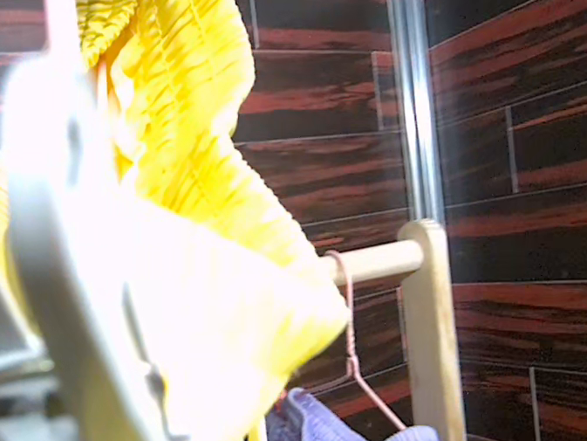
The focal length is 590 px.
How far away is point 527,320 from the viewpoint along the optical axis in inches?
36.25

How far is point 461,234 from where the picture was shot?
3.222 feet

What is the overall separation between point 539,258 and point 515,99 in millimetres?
194

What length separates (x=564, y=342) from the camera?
88.9cm

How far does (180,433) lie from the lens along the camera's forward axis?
79 mm

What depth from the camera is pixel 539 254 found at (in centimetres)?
90.2

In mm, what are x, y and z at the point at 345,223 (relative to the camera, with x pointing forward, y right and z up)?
(921, 63, -8)

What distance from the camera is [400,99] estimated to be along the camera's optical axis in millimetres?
1015

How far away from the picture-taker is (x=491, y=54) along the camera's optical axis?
93.3cm

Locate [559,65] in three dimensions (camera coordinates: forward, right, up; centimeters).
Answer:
(87.2, 29.2, 16.5)

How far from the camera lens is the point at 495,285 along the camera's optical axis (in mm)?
949

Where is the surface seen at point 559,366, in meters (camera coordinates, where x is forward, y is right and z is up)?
(0.896, 0.323, -0.184)

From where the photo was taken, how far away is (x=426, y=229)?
0.608 metres
